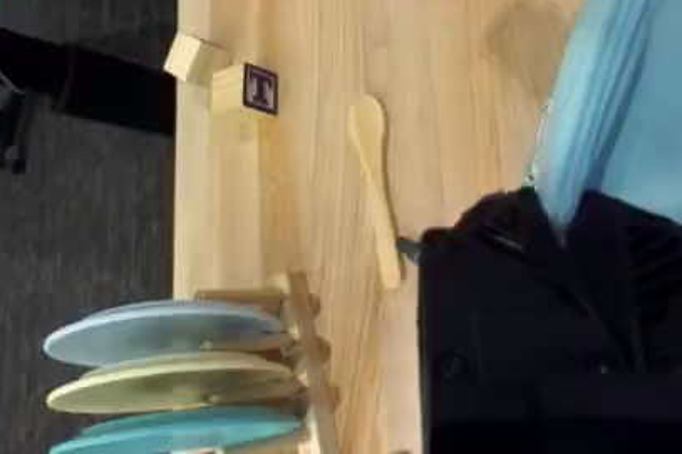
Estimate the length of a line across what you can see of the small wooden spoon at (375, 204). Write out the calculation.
Actual span ≈ 10.9 cm
Edge pixels: (364, 96), (384, 286)
Span in pixels = √((384 - 364)² + (286 - 96)²) = 191 px
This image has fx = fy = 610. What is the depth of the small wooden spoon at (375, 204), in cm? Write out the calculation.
Depth = focal length · actual span / span in pixels = 610 · 10.9 / 191 = 34.8 cm
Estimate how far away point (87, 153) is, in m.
2.153
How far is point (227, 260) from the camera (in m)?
0.402
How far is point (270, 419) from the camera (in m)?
0.286
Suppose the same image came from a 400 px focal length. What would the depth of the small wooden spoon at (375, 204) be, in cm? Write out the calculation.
Depth = focal length · actual span / span in pixels = 400 · 10.9 / 191 = 22.8 cm
